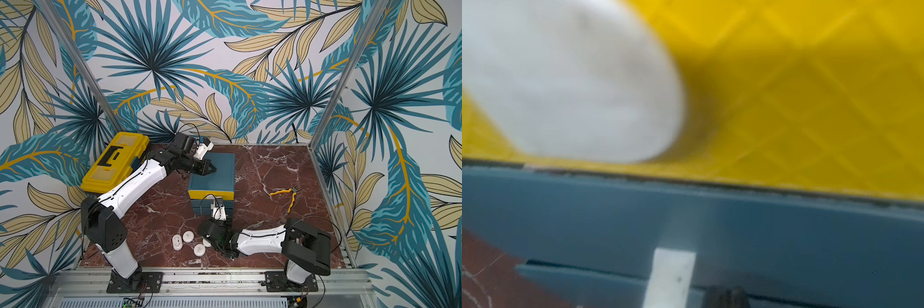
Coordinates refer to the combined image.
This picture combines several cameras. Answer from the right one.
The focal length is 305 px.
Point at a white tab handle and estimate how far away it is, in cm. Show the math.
Position in the image: (669, 284)
Opposite edges: (646, 288), (688, 295)
Size in the image = √((688 - 646)² + (295 - 288)²) = 43 px
True size ≈ 1.3 cm
Distance from the camera = focal length × true size / size in the image = 305 × 1.3 / 43 = 9.2 cm
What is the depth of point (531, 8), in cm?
3.7
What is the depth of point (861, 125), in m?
0.052
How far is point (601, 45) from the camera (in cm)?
3.9
